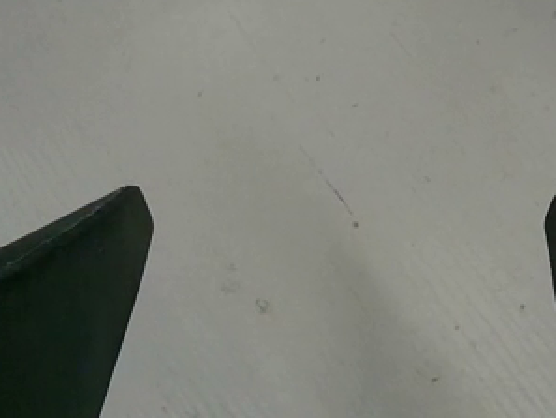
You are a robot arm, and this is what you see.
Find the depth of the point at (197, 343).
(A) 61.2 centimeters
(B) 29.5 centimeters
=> B
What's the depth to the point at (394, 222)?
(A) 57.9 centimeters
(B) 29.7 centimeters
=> B
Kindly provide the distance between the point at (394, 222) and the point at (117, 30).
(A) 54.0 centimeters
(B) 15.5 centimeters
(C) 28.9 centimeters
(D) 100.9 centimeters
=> B
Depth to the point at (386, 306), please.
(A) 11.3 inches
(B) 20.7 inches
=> A
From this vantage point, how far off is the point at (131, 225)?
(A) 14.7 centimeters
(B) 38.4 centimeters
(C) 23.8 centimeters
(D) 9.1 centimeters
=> A
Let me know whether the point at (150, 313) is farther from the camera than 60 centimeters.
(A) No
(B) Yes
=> A
